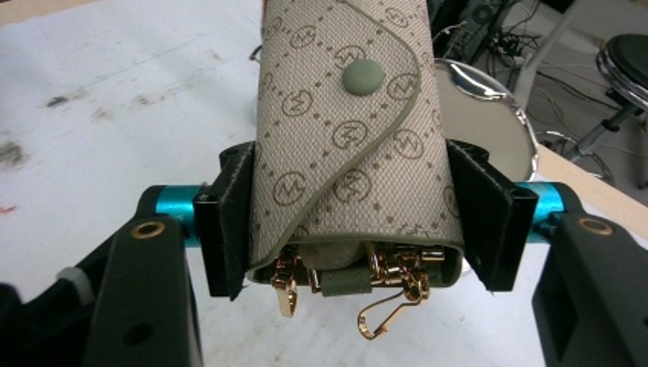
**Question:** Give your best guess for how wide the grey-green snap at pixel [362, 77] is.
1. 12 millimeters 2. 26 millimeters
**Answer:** 1

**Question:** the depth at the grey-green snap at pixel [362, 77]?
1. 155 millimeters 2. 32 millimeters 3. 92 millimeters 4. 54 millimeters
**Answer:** 3

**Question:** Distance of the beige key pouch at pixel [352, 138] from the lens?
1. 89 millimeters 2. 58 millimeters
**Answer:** 1

